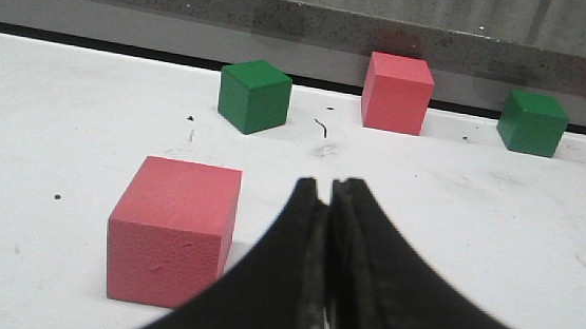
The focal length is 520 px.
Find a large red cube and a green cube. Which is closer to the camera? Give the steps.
Large red cube: pixel (174, 230), depth ≈ 26.8 cm
Green cube: pixel (253, 96), depth ≈ 45.6 cm
Depths: 26.8 < 45.6
Closer: large red cube
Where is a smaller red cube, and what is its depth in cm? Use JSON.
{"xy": [398, 92], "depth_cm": 50.7}
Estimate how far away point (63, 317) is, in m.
0.278
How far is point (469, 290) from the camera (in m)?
0.353
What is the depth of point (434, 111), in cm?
58.9
